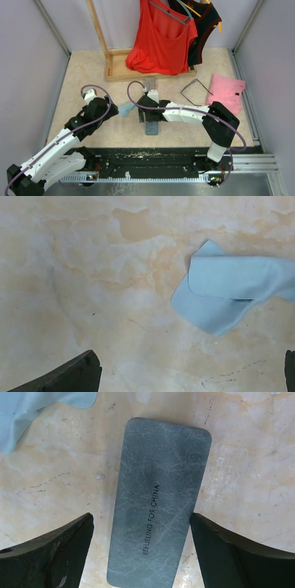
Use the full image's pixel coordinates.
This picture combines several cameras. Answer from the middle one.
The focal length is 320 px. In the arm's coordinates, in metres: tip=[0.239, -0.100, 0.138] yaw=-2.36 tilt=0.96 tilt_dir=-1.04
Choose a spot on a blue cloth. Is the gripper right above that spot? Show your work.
Blue cloth: pixel (239, 290)
Spot straight below the gripper: (145, 348)
Offset right in the picture ≈ 0.082 m
Offset up in the picture ≈ 0.051 m
Picture right, in the arm's axes = (cos(yaw), sin(yaw)) = (cos(-2.36), sin(-2.36)) = (-0.710, -0.704)
Picture up, in the arm's axes = (-sin(yaw), cos(yaw)) = (0.704, -0.710)
Move = offset right · picture right + offset up · picture up = 0.082 · (-0.710, -0.704) + 0.051 · (0.704, -0.710) = (-0.022, -0.094) m
New position = tip + move = (0.239, -0.100) + (-0.022, -0.094) = (0.217, -0.194) m
Distance to move = √((-0.022)² + (-0.094)²) = 0.097 m
Lined up (within 0.02 m)? 0.097 ≥ 0.02, so no
